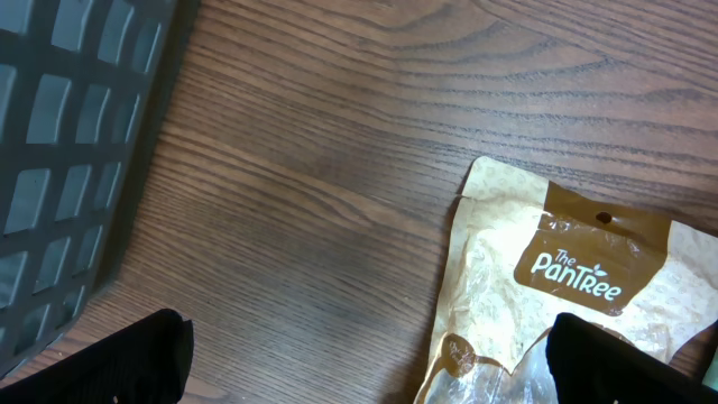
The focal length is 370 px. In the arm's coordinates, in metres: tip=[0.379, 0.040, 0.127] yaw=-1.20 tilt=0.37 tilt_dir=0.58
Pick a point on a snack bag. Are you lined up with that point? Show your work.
Snack bag: pixel (572, 279)
Going straight down, the gripper lands at: (377, 235)
Error right in the image ≈ 0.113 m
Error up in the image ≈ -0.020 m
Image right, in the arm's axes = (cos(yaw), sin(yaw)) = (cos(-1.20), sin(-1.20)) = (0.362, -0.932)
Image up, in the arm's axes = (-sin(yaw), cos(yaw)) = (0.932, 0.362)
Move = error right × image right + error up × image up = 0.113 × (0.362, -0.932) + (-0.020) × (0.932, 0.362) = (0.022, -0.113) m
Goal = tip + move = (0.379, 0.040) + (0.022, -0.113) = (0.401, -0.073) m
Length of the move = √(0.022² + (-0.113)²) = 0.115 m
Lined up (within 0.02 m)? 0.115 ≥ 0.02, so no
